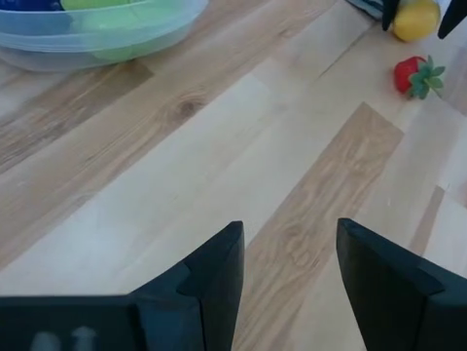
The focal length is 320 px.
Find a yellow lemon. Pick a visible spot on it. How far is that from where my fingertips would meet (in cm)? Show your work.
Where the fingertips would meet: at (289, 234), depth ≈ 11.0 cm
Yellow lemon: at (417, 18), depth ≈ 30.7 cm
Forward = object depth − fingertip depth = 30.7 − 11.0 = 19.7 cm
Right of the fingertips ≈ 14.5 cm
Down from the fingertips ≈ -17.7 cm
Straight-line distance = √(forward² + right² + down²) = √(19.7² + 14.5² + (-17.7)²) = 30.2 cm
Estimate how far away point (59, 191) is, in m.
0.178
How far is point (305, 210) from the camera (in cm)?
21.5
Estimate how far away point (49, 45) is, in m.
0.173
